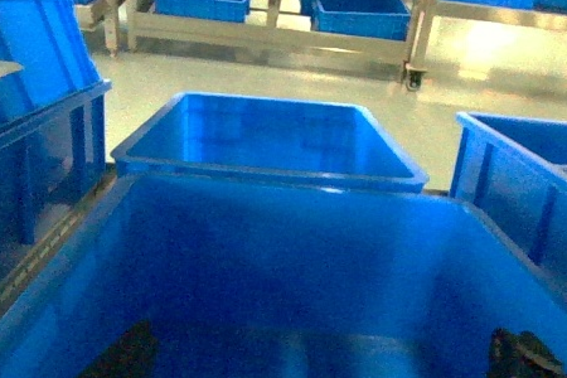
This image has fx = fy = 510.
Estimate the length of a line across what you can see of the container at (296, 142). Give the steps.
True size ~ 32.0 cm
Endpoints: (134, 132), (400, 149)
Size in pixels = sqrt((400 - 134)**2 + (149 - 132)**2) = 267 px
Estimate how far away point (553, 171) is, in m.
0.587
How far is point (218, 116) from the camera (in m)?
0.883
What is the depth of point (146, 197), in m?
0.458
